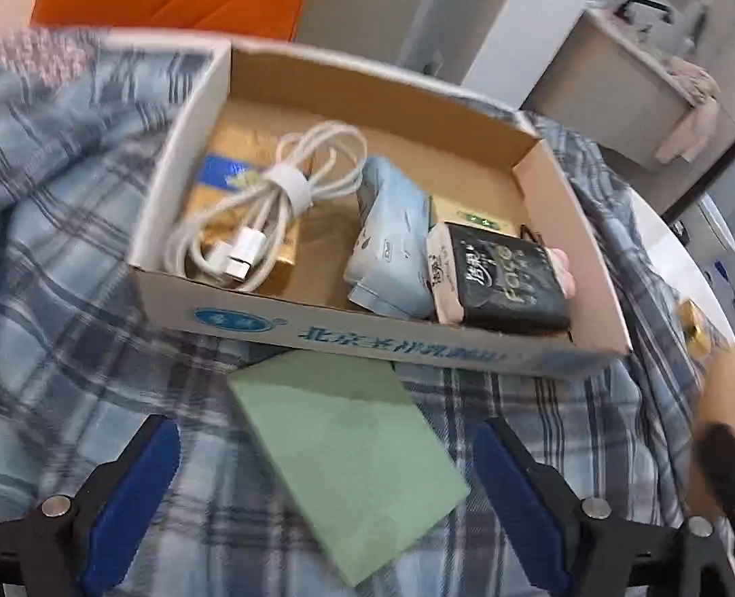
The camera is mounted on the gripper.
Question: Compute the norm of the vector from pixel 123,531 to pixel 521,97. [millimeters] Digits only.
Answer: 1428

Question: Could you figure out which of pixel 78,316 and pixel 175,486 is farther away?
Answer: pixel 78,316

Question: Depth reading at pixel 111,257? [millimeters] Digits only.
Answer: 174

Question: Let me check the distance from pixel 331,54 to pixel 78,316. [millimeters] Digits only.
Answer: 318

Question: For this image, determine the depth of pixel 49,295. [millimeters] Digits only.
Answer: 150

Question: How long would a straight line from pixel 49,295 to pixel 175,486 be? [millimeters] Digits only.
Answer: 105

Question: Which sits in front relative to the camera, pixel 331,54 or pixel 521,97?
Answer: pixel 331,54

